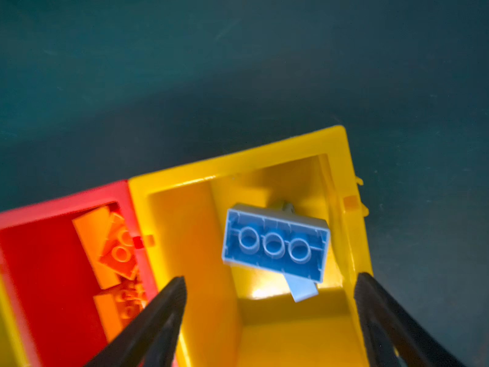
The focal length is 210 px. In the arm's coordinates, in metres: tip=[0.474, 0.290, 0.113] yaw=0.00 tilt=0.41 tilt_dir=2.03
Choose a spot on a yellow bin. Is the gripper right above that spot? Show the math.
Yellow bin: pixel (237, 164)
Going straight down, the gripper lands at: (269, 256)
Gap right in the image: about -0.014 m
Gap up in the image: about 0.051 m
Image right, in the arm's axes = (cos(yaw), sin(yaw)) = (cos(0.00), sin(0.00)) = (1.000, 0.000)
Image up, in the arm's axes = (-sin(yaw), cos(yaw)) = (0.000, 1.000)
Move = gap right * image right + gap up * image up = -0.014 * (1.000, 0.000) + 0.051 * (0.000, 1.000) = (-0.014, 0.051) m
New position = tip + move = (0.474, 0.290) + (-0.014, 0.051) = (0.460, 0.341) m
Length of the move = sqrt((-0.014)^2 + 0.051^2) = 0.053 m
Lined up (within 0.02 m)? 0.053 >= 0.02, so no
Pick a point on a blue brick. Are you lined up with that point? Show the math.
Blue brick: pixel (274, 244)
Going straight down, the gripper lands at: (269, 256)
Gap right in the image: about 0.002 m
Gap up in the image: about 0.005 m
Image right, in the arm's axes = (cos(yaw), sin(yaw)) = (cos(0.00), sin(0.00)) = (1.000, 0.000)
Image up, in the arm's axes = (-sin(yaw), cos(yaw)) = (0.000, 1.000)
Move = gap right * image right + gap up * image up = 0.002 * (1.000, 0.000) + 0.005 * (0.000, 1.000) = (0.002, 0.005) m
New position = tip + move = (0.474, 0.290) + (0.002, 0.005) = (0.476, 0.295) m
Length of the move = sqrt(0.002^2 + 0.005^2) = 0.005 m
Lined up (within 0.02 m)? 0.005 < 0.02, so yes
